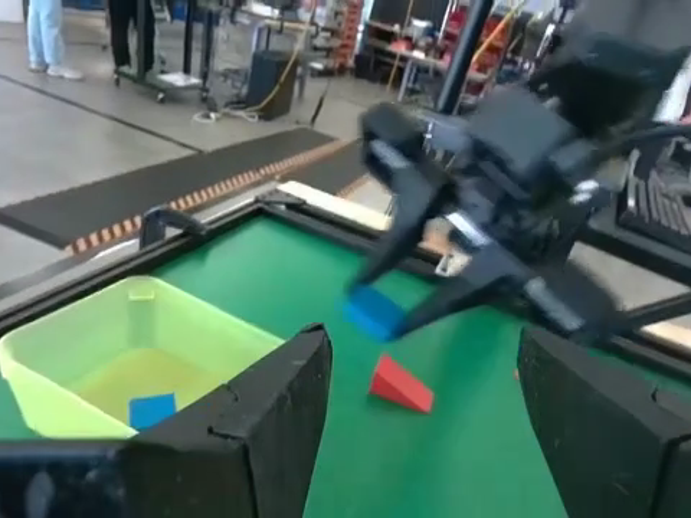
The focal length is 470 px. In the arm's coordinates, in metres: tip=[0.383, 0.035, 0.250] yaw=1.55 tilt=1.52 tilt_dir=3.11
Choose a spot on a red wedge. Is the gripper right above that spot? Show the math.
Red wedge: at (402, 387)
Spot straight below the gripper: below the image
Offset right in the image: about 0.063 m
Offset up in the image: about 0.255 m
Image right, in the arm's axes = (cos(yaw), sin(yaw)) = (cos(1.55), sin(1.55)) = (0.021, 1.000)
Image up, in the arm's axes = (-sin(yaw), cos(yaw)) = (-1.000, 0.021)
Move = offset right * image right + offset up * image up = 0.063 * (0.021, 1.000) + 0.255 * (-1.000, 0.021) = (-0.254, 0.068) m
Goal = tip + move = (0.383, 0.035) + (-0.254, 0.068) = (0.129, 0.103) m
Length of the move = sqrt((-0.254)^2 + 0.068^2) = 0.263 m
Lined up (within 0.02 m)? 0.263 >= 0.02, so no
